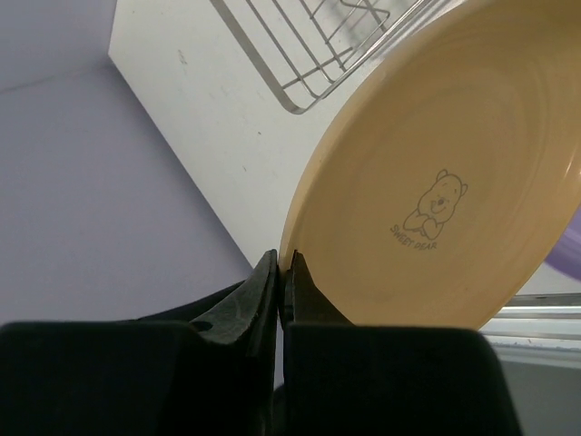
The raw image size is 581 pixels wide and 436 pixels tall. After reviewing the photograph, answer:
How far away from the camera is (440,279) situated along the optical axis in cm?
20.7

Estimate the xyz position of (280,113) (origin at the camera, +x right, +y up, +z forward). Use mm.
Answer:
(-26, 152, 526)

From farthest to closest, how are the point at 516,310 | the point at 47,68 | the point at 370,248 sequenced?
the point at 47,68
the point at 516,310
the point at 370,248

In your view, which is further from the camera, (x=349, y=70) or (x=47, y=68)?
(x=47, y=68)

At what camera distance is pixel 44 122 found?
0.74 m

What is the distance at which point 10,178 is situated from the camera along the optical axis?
0.69 metres

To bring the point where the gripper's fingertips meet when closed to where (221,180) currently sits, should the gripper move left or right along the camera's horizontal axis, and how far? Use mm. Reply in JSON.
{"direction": "left", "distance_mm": 157}

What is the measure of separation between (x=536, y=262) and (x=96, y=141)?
33.09 inches

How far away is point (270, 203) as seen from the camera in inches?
26.38

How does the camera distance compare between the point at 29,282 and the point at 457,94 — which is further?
the point at 29,282

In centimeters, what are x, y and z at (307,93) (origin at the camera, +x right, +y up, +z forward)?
(1.3, 16.3, 47.1)

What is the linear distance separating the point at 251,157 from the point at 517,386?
0.53 meters

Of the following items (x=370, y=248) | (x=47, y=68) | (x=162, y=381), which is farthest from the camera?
(x=47, y=68)

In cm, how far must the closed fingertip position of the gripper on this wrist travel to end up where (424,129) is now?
8.0

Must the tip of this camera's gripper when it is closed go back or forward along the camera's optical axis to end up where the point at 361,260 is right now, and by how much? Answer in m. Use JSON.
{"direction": "forward", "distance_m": 0.023}

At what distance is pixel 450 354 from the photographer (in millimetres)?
32

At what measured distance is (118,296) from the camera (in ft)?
2.43

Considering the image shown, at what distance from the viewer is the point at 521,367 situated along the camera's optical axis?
0.47m

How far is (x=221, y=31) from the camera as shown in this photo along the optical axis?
51.3cm

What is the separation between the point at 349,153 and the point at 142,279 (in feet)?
2.46

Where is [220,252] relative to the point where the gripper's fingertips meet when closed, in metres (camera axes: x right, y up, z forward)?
(-0.185, -0.069, 0.727)

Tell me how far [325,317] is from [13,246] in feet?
2.62

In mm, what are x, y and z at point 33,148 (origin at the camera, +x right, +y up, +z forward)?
(-537, 137, 716)

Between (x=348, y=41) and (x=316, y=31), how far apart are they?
0.04 meters

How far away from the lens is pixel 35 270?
67.5 centimetres

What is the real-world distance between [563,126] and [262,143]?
0.46m

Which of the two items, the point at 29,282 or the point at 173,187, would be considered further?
the point at 173,187
